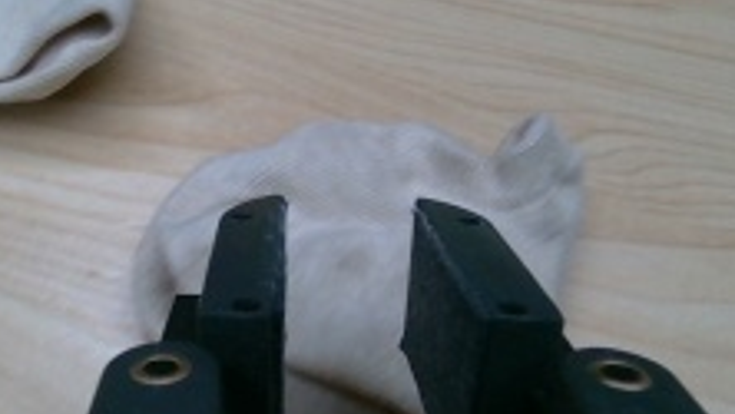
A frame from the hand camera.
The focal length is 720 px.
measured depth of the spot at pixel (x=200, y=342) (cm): 7.4
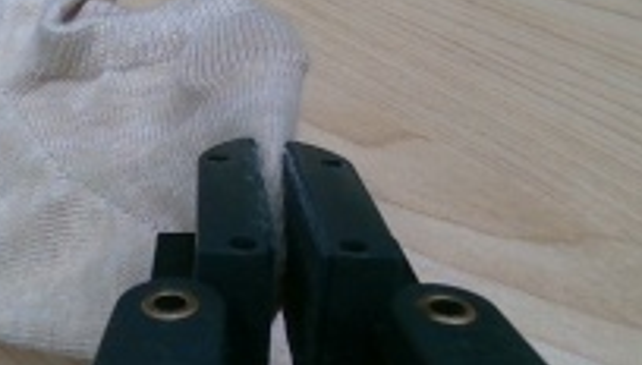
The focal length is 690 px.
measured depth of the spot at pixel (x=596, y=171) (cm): 19.3
